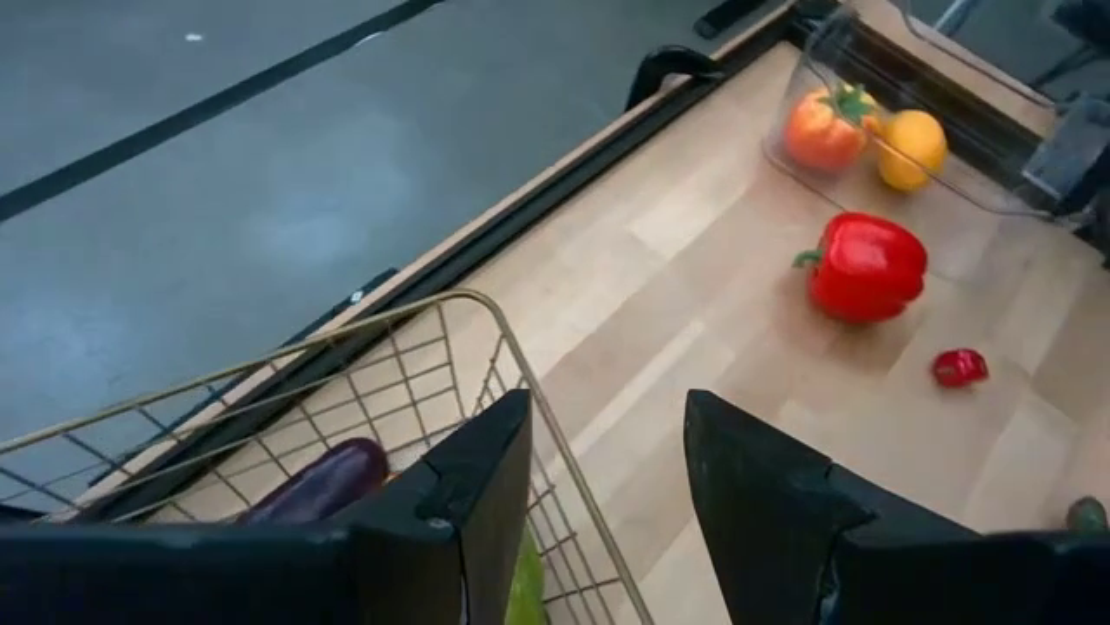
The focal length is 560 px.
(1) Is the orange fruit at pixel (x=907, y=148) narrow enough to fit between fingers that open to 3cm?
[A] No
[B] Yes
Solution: [A]
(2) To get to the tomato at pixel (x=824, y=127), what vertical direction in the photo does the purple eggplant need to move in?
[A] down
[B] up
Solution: [B]
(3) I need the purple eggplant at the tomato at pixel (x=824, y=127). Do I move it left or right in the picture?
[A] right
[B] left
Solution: [A]
